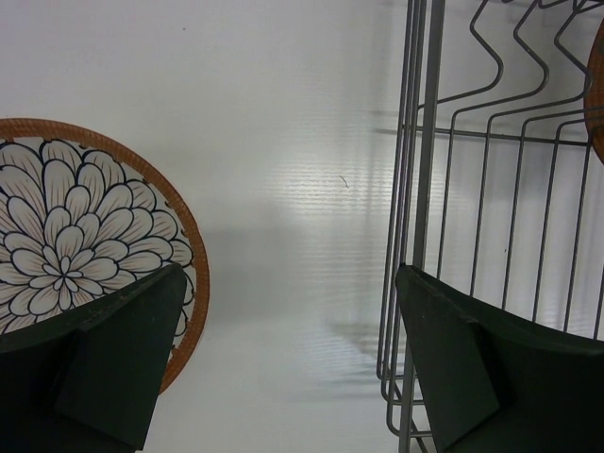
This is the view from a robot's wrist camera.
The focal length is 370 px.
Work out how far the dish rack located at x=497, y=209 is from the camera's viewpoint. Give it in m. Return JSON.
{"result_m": 0.308}
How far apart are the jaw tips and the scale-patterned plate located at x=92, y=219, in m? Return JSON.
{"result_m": 0.172}
